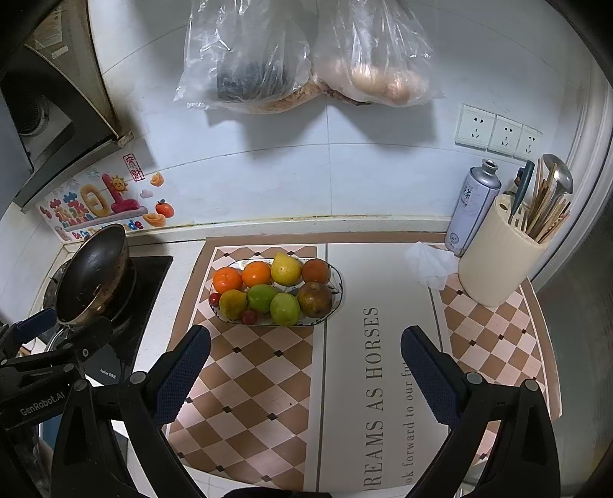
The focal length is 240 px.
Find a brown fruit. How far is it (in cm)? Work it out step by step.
Pixel: (313, 294)
Edges: (314, 282), (314, 317)
Apparent size = 317 - 282 = 35 px
True size: about 6.2 cm
Depth = focal length * true size / apparent size = 240 * 6.2 / 35 = 42.5 cm
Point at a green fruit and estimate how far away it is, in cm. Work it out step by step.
Pixel: (260, 294)
Edges: (255, 310), (266, 284)
Apparent size = sqrt((266 - 255)^2 + (310 - 284)^2) = 28 px
True size: about 5.2 cm
Depth = focal length * true size / apparent size = 240 * 5.2 / 28 = 44.6 cm
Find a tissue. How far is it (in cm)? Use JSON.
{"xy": [431, 265], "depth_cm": 47.7}
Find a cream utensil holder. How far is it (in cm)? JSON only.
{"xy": [501, 254], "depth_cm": 32.0}
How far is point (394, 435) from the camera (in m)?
0.289
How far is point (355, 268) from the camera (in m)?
0.509
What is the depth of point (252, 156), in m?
0.438
